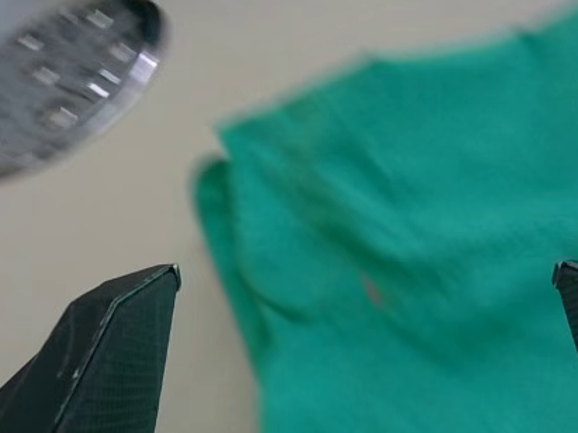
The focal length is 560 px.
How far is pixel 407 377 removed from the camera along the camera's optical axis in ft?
0.580

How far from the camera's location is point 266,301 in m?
0.201

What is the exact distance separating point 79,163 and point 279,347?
0.232m

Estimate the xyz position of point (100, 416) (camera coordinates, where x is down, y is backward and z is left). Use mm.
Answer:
(24, -66, 23)

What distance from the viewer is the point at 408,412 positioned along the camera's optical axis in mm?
170

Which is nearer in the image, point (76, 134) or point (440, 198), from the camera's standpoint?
point (440, 198)

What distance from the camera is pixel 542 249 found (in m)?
0.186

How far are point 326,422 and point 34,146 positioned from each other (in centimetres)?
30.6

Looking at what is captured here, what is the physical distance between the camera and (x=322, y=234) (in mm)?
208

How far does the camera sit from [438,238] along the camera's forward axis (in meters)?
0.195

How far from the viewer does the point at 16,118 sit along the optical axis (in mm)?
414

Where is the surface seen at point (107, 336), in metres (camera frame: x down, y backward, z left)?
(0.015, -0.070, 0.023)

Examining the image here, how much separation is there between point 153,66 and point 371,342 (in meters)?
0.290

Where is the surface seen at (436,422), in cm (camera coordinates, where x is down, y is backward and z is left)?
(6.3, -16.5, -4.5)

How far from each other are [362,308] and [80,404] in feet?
0.461

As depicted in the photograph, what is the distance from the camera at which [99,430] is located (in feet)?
0.216

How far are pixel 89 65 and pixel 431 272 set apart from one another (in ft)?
1.115

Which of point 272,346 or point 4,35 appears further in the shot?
point 4,35

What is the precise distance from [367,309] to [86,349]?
0.137m

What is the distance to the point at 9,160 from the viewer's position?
386 mm
